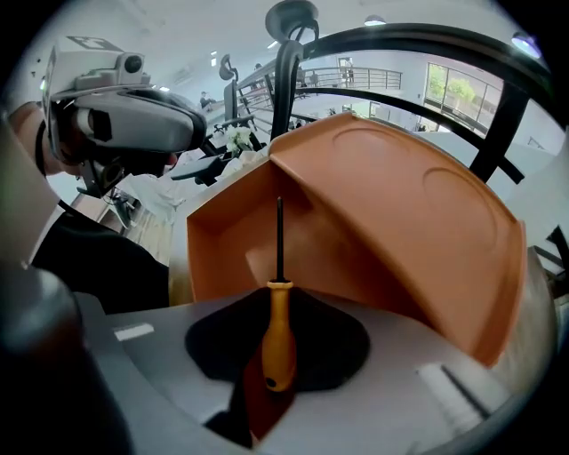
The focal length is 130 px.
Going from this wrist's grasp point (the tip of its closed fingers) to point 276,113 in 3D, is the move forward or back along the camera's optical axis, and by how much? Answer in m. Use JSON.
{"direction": "forward", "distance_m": 0.225}

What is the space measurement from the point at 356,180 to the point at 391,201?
0.114ft

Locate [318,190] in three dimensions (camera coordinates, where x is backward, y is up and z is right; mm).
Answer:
(-112, 29, 32)

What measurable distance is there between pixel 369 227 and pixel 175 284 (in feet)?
0.864

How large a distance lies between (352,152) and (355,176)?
0.040m

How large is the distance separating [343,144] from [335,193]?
80mm

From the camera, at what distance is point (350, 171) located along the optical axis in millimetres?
114

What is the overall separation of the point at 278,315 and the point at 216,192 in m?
0.254

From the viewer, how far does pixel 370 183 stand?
10.3cm

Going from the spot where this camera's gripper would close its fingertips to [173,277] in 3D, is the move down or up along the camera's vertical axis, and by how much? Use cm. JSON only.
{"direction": "down", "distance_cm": 3.6}

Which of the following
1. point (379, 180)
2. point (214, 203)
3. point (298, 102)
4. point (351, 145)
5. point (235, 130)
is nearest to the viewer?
point (379, 180)

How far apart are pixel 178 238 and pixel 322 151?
0.282 m

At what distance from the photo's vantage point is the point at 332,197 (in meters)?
0.104

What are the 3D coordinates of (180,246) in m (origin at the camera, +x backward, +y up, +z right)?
(-0.210, -0.042, -0.184)

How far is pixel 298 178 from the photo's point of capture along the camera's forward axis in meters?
0.126

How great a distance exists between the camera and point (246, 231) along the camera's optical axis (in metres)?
0.188

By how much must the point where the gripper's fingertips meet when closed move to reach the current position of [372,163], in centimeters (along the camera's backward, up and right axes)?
(-0.6, 11.2, 9.7)

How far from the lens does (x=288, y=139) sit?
0.150 meters

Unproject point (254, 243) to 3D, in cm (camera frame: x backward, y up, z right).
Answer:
(-17.6, -2.6, -3.5)

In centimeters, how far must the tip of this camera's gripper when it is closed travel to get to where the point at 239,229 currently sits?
11.1

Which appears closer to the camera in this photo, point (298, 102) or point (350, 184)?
point (350, 184)

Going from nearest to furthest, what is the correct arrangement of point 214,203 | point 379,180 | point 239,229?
1. point 379,180
2. point 214,203
3. point 239,229

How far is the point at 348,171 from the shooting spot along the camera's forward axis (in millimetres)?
114

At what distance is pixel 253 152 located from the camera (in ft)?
2.717

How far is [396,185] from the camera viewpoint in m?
0.095

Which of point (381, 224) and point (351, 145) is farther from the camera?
point (351, 145)
